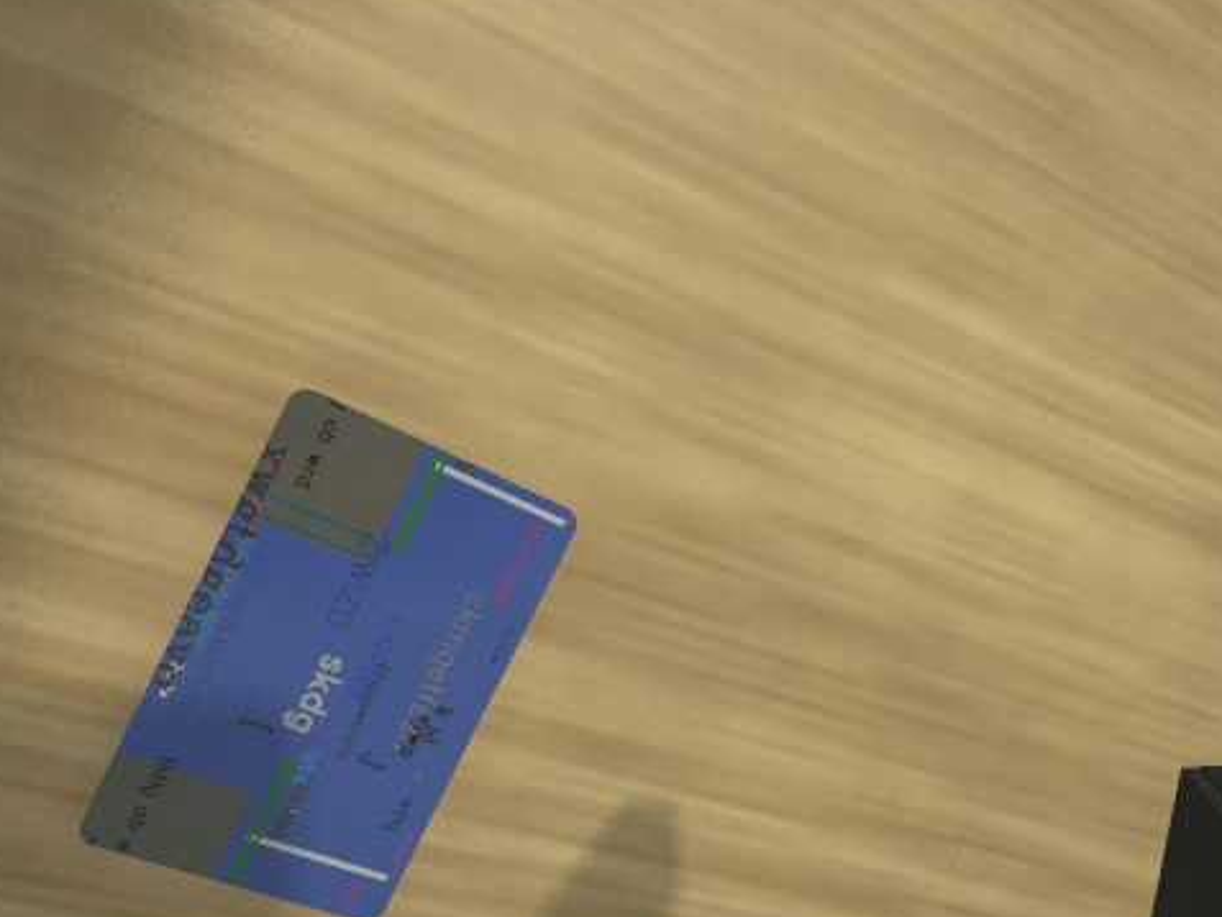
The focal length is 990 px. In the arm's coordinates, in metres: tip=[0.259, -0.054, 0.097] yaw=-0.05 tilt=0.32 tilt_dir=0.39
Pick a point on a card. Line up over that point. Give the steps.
Card: at (329, 664)
Where the gripper would land: (468, 583)
Error right in the image ≈ -0.024 m
Error up in the image ≈ -0.013 m
Image right, in the arm's axes = (cos(yaw), sin(yaw)) = (cos(-0.05), sin(-0.05)) = (0.999, -0.050)
Image up, in the arm's axes = (-sin(yaw), cos(yaw)) = (0.050, 0.999)
Move = error right × image right + error up × image up = -0.024 × (0.999, -0.050) + (-0.013) × (0.050, 0.999) = (-0.025, -0.012) m
Goal = tip + move = (0.259, -0.054) + (-0.025, -0.012) = (0.234, -0.066) m
Length of the move = √((-0.025)² + (-0.012)²) = 0.028 m
Already lined up (within 0.02 m)? 0.028 ≥ 0.02, so no
